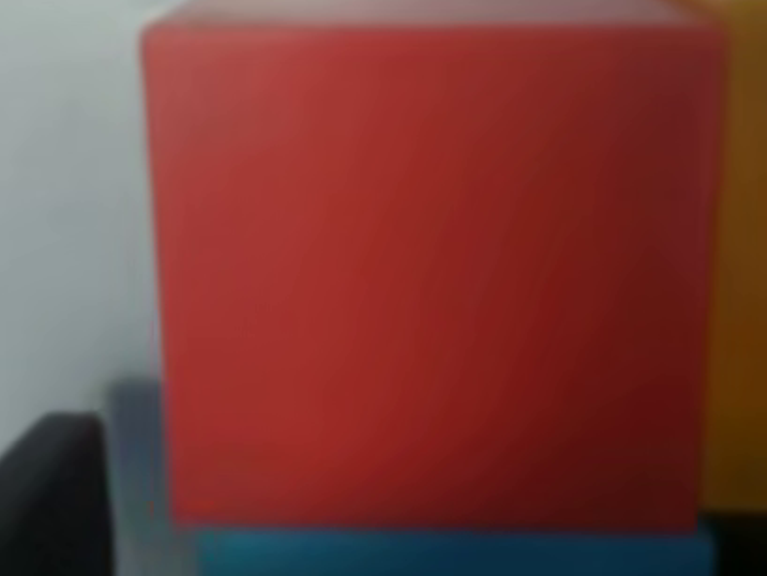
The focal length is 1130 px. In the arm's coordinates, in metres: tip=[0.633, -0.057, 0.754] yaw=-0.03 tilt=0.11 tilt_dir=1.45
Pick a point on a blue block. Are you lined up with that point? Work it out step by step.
Blue block: pixel (261, 575)
Where the gripper would land: (373, 468)
Offset right in the image ≈ -0.011 m
Offset up in the image ≈ 0.003 m
Image right, in the arm's axes = (cos(yaw), sin(yaw)) = (cos(-0.03), sin(-0.03)) = (1.000, -0.030)
Image up, in the arm's axes = (-sin(yaw), cos(yaw)) = (0.030, 1.000)
Move = offset right × image right + offset up × image up = -0.011 × (1.000, -0.030) + 0.003 × (0.030, 1.000) = (-0.011, 0.003) m
Target = tip + move = (0.633, -0.057) + (-0.011, 0.003) = (0.622, -0.054) m
Distance to move = √((-0.011)² + 0.003²) = 0.011 m
Lined up (within 0.02 m)? 0.011 < 0.02, so yes
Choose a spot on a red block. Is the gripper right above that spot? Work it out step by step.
Red block: pixel (436, 184)
Where the gripper would land: (373, 468)
Offset right in the image ≈ 0.004 m
Offset up in the image ≈ 0.038 m
Image right, in the arm's axes = (cos(yaw), sin(yaw)) = (cos(-0.03), sin(-0.03)) = (1.000, -0.030)
Image up, in the arm's axes = (-sin(yaw), cos(yaw)) = (0.030, 1.000)
Move = offset right × image right + offset up × image up = 0.004 × (1.000, -0.030) + 0.038 × (0.030, 1.000) = (0.005, 0.038) m
Target = tip + move = (0.633, -0.057) + (0.005, 0.038) = (0.638, -0.019) m
Distance to move = √(0.005² + 0.038²) = 0.038 m
Lined up (within 0.02 m)? 0.038 ≥ 0.02, so no
